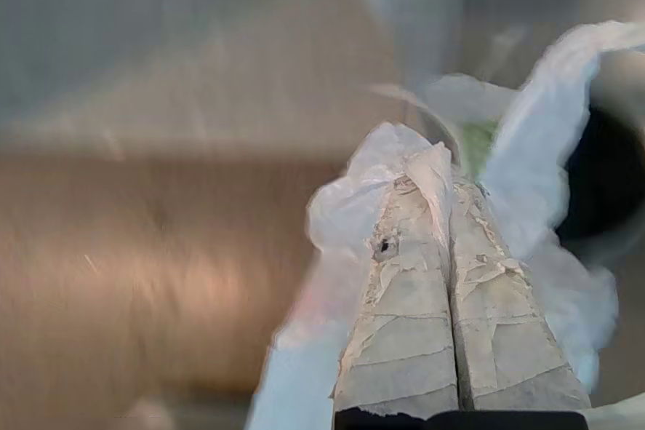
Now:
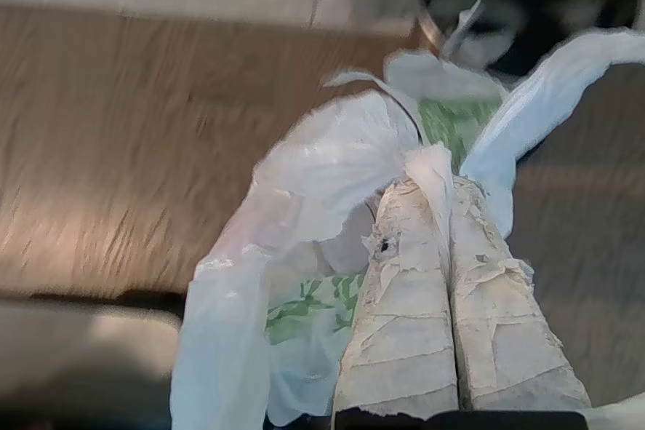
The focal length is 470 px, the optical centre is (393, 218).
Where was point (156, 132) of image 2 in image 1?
[287, 252]
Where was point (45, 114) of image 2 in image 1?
[207, 241]
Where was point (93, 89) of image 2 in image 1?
[240, 221]
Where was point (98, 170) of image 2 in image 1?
[246, 283]
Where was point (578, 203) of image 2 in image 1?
[637, 302]
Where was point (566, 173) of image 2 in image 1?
[625, 276]
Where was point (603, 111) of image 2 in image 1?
out of view
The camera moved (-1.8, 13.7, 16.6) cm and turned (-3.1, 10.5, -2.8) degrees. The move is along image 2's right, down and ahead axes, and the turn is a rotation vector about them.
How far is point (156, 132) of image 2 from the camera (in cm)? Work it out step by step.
In image 1: (287, 252)
Lens distortion: small
Corrected for the turn = (287, 252) rotated by (3.1, -10.5, 2.8) degrees = (191, 220)
Shift in y = 220 − 132 = 88 px
Pixels from centre = 220 − 218 = 2 px
Depth = (focal length × move down − pixels from centre × move ahead) / shift = (470 × 13.7 − 2 × 16.6) / 88 = (6439 − 33.2) / 88 = 6405.8 / 88 = 72.8 cm
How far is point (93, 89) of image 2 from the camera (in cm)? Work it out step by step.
In image 1: (240, 221)
Lens distortion: small
Corrected for the turn = (240, 221) rotated by (3.1, -10.5, 2.8) degrees = (138, 184)
Shift in y = 184 − 89 = 95 px
Pixels from centre = 184 − 218 = -34 px
Depth = (focal length × move down − pixels from centre × move ahead) / shift = (470 × 13.7 − (-34) × 16.6) / 95 = (6439 − (-564.4)) / 95 = 7003.4 / 95 = 73.7 cm
